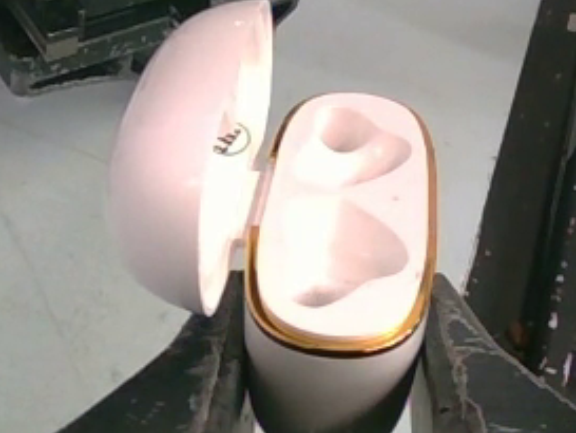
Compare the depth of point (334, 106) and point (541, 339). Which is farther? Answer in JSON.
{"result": "point (541, 339)"}
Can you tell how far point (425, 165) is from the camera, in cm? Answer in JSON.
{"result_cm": 12.4}
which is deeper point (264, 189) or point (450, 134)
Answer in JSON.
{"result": "point (450, 134)"}
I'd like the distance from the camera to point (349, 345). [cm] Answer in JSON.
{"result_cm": 10.3}
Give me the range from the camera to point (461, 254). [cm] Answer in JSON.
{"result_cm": 34.2}
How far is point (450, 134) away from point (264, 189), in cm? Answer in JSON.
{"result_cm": 26.9}
